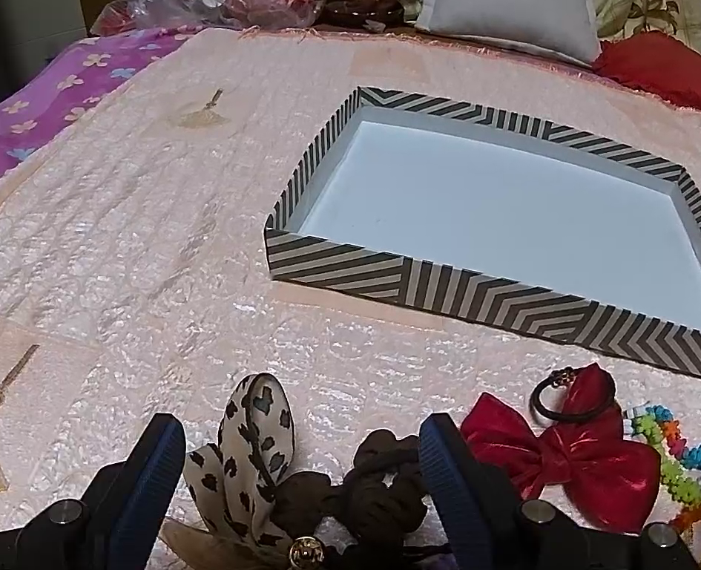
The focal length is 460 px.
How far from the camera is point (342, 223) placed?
305 millimetres

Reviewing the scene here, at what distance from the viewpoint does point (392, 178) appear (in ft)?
1.140

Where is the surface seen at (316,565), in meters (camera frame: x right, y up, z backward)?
(-0.009, -0.094, -0.133)

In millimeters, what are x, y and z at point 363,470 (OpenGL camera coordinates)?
(6, -73, -171)

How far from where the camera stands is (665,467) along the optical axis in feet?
0.605

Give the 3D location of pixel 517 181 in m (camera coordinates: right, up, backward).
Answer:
(0.139, 0.086, -0.354)

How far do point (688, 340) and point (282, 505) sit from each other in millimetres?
230

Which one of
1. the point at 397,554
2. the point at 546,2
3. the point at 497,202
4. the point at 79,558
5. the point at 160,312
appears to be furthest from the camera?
the point at 546,2

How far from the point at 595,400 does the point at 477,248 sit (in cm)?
13.3

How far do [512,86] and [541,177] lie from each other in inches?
9.37

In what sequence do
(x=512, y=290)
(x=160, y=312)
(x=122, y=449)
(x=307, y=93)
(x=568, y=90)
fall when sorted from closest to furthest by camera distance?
(x=122, y=449) < (x=512, y=290) < (x=160, y=312) < (x=307, y=93) < (x=568, y=90)

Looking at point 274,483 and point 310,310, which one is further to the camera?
point 310,310

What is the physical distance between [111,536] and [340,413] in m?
0.152

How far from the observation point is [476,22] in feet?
2.624

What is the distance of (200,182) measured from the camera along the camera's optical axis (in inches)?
13.56

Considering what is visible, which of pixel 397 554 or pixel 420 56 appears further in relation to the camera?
pixel 420 56

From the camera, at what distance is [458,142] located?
1.287 ft

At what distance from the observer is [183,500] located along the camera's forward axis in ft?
0.566

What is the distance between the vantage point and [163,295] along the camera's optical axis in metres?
0.257

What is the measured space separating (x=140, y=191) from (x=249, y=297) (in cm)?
15.8

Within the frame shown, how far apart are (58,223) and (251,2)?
27.45 inches

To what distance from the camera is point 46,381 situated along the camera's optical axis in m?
0.208

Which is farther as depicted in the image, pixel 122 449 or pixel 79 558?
pixel 122 449
